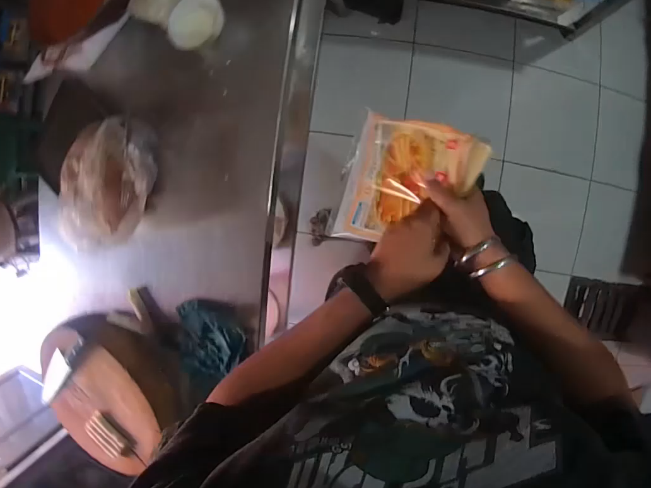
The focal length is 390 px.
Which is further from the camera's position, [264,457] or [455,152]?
[455,152]

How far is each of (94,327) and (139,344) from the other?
0.333 ft

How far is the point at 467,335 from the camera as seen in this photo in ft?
1.226

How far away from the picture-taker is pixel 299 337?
0.434 meters

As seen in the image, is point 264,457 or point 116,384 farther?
point 116,384

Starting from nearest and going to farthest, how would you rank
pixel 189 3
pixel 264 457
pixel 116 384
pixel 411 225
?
pixel 264 457, pixel 411 225, pixel 189 3, pixel 116 384

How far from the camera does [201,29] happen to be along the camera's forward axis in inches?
20.48

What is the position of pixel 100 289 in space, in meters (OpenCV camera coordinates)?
(-0.480, 0.101, 0.729)

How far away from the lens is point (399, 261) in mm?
436

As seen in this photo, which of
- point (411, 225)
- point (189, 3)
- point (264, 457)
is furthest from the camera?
point (189, 3)

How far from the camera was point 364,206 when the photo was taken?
0.609m

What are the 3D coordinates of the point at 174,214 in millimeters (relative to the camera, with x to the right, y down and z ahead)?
(-269, -50, 656)

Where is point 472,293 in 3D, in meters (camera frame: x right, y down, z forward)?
(0.195, 0.067, 0.490)

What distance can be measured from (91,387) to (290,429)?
64.7cm

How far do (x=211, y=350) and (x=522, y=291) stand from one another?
0.533 m

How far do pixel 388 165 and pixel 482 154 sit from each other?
163mm

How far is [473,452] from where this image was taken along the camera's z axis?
0.229 metres

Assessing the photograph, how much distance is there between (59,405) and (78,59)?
789 mm

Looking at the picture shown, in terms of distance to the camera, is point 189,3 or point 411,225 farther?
point 189,3

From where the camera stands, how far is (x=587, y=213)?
123.2 centimetres

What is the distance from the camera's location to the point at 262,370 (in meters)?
0.431

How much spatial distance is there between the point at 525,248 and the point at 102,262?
2.825ft

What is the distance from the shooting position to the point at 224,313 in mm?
659
